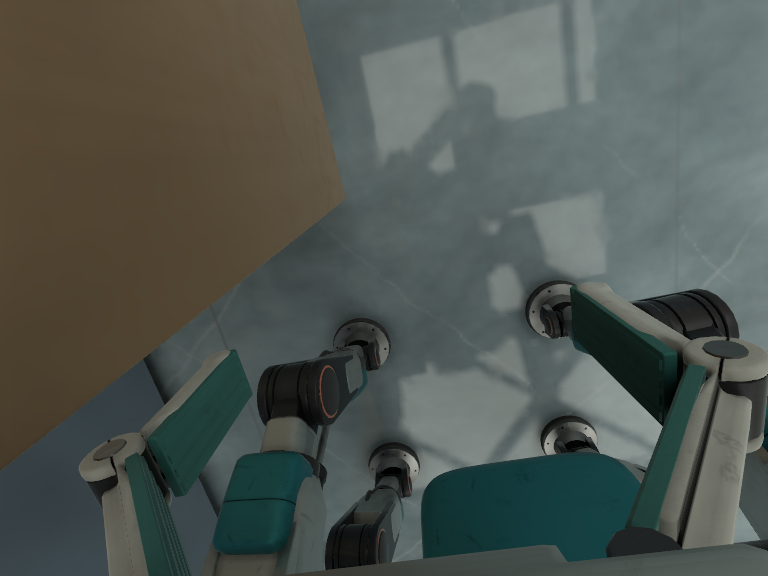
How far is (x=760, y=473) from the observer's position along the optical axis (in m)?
0.260

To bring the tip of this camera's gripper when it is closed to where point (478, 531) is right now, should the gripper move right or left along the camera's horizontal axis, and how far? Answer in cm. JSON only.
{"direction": "right", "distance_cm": 4.3}

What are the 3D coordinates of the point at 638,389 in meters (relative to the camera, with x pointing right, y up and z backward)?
(0.079, -0.031, -0.120)

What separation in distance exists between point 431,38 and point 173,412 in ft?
1.838

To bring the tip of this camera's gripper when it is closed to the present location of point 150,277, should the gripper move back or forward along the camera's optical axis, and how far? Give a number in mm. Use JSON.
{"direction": "back", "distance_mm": 51}

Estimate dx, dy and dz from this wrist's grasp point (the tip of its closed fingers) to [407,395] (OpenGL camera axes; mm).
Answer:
(35, -170, -535)

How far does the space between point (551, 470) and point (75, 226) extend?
256 millimetres

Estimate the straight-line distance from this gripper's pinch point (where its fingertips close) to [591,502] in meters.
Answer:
0.144

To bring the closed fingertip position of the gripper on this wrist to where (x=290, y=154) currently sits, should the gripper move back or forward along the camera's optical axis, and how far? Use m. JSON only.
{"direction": "forward", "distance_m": 0.124}

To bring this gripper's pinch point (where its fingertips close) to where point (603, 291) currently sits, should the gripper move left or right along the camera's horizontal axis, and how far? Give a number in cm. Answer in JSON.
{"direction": "right", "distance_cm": 7.5}

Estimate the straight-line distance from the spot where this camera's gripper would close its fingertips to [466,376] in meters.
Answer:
0.551

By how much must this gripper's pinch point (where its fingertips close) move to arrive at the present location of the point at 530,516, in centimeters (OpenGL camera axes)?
(7.1, -9.9, -3.9)

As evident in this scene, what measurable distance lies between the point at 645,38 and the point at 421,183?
0.343 m

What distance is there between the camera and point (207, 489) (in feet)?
2.621

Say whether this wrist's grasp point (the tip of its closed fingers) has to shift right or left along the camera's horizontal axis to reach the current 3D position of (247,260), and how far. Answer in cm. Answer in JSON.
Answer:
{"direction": "left", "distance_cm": 7.3}

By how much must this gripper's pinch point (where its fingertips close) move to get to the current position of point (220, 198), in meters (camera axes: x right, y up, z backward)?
(-0.080, 0.064, -0.002)

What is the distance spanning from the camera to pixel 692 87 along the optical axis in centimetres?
52.9

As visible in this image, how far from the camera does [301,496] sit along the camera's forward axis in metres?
0.305

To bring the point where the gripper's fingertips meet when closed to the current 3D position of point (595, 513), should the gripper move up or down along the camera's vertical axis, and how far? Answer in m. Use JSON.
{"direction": "down", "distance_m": 0.093}

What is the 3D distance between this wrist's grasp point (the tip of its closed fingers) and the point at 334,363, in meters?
0.266
